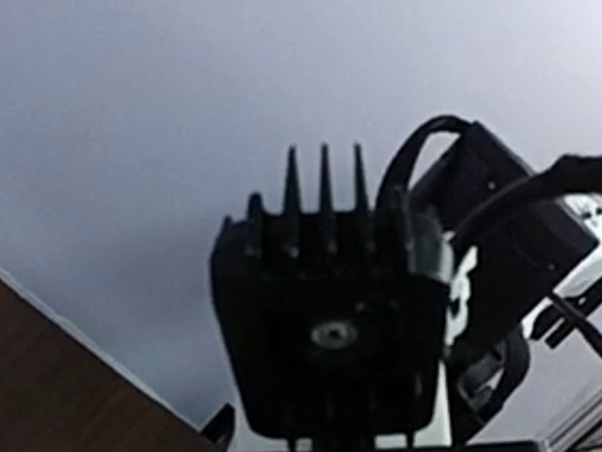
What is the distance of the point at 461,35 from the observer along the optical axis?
0.666m

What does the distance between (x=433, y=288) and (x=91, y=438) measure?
0.580 m

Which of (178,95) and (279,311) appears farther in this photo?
(178,95)

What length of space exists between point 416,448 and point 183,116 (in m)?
0.594

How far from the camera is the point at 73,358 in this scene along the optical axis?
69.4 centimetres

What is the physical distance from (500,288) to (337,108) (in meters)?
0.499

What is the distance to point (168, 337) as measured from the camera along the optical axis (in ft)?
2.551

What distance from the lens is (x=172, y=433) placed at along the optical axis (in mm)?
704

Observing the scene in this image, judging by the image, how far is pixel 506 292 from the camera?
0.218 m

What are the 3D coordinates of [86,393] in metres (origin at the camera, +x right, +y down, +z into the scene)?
(-0.209, 0.157, 0.665)

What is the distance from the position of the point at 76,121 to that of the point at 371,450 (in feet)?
2.105

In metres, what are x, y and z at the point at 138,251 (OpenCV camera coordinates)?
(-0.173, 0.025, 0.756)

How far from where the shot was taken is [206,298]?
76.5cm

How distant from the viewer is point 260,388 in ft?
0.437

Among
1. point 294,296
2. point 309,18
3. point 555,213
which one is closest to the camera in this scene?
point 294,296

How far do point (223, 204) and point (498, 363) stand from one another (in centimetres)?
48.0

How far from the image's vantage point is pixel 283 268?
10.8cm

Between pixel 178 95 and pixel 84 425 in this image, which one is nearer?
pixel 84 425

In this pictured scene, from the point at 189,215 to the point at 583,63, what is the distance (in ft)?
1.388

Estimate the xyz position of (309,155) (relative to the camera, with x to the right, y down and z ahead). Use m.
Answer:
(0.008, -0.070, 0.713)

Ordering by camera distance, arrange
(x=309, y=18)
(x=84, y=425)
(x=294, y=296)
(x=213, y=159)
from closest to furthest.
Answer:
(x=294, y=296) → (x=84, y=425) → (x=309, y=18) → (x=213, y=159)

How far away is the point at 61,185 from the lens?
747 millimetres
